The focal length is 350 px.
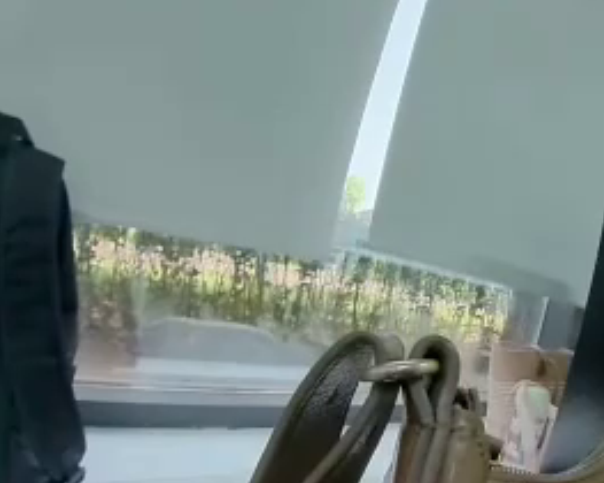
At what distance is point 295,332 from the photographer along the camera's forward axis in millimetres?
825

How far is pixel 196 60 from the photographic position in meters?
0.598

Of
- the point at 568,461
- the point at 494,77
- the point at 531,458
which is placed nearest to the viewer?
the point at 568,461

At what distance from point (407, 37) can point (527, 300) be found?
841mm

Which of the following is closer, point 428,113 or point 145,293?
point 428,113

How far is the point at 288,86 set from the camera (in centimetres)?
64.1

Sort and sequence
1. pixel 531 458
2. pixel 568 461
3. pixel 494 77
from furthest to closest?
pixel 494 77 > pixel 531 458 > pixel 568 461

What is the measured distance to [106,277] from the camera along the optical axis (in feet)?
2.391

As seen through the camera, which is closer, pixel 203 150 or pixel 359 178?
pixel 203 150

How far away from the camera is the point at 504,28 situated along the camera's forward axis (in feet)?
2.364

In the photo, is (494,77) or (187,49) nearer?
(187,49)

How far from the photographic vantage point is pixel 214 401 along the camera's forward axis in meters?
0.668

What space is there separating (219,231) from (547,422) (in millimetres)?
770

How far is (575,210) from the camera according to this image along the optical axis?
2.621 ft

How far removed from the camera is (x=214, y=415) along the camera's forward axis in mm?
651

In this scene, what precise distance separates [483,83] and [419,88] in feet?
0.584

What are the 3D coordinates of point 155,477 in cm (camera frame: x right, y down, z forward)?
(-25.1, 33.6, 46.6)

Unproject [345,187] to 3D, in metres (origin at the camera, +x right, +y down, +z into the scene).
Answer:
(0.081, -0.106, 0.693)

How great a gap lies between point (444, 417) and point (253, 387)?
739 millimetres

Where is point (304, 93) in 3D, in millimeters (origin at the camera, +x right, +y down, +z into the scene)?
(-5, -268, 650)

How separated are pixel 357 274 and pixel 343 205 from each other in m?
0.220

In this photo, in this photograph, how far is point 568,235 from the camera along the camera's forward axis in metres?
0.792

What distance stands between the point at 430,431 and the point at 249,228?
1.933ft
